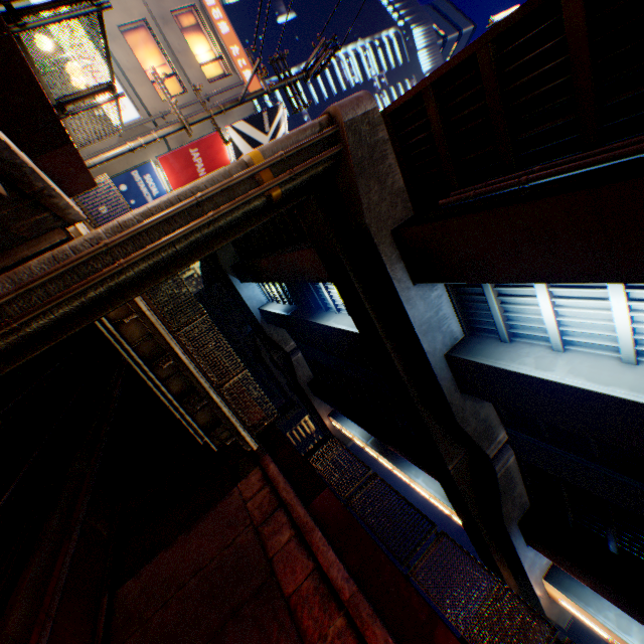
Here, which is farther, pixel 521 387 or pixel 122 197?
pixel 521 387

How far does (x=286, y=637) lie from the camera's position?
22.1 ft

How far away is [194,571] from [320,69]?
16.5m

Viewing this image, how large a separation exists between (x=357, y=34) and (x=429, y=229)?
6204 centimetres

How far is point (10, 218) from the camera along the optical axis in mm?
6887

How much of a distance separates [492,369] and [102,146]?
2129cm

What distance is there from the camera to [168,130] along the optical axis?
9.59 meters

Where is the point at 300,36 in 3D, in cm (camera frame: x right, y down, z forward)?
(-327, -4311, 4866)

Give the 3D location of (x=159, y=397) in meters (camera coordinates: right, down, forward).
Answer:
(-12.31, 5.75, 24.39)

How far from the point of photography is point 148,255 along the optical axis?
8062 millimetres

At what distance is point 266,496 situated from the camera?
10336 mm

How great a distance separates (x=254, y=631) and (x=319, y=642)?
5.73ft

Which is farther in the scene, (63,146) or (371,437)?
(371,437)

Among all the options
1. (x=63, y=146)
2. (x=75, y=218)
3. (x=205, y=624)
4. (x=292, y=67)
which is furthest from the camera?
(x=292, y=67)

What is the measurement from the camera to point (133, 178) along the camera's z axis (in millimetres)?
18203

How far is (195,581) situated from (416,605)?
625cm

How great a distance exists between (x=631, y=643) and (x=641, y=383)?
16.7 m

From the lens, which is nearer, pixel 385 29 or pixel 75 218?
pixel 75 218

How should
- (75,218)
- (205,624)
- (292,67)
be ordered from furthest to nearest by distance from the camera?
(292,67) → (75,218) → (205,624)

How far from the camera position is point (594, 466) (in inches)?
554

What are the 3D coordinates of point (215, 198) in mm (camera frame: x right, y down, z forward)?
(-2957, -3433, 8969)

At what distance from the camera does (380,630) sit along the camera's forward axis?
19.3 feet

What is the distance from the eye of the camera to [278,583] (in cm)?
778
